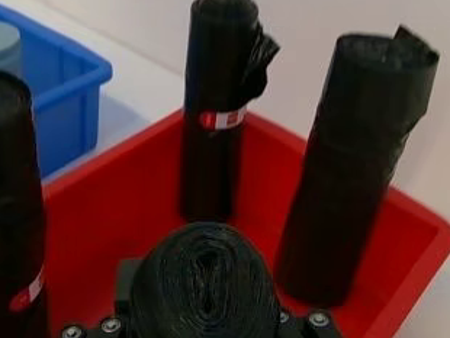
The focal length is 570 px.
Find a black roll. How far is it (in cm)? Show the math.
Position in the image: (381, 76)
Endpoints: (306, 151), (390, 175)
Size in pixels = √((390 - 306)² + (175 - 151)²) = 87 px
True size ≈ 4.2 cm
Depth = focal length · true size / size in pixels = 570 · 4.2 / 87 = 27.5 cm
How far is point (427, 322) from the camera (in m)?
0.34
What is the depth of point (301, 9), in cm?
43.4
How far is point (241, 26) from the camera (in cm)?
30.5
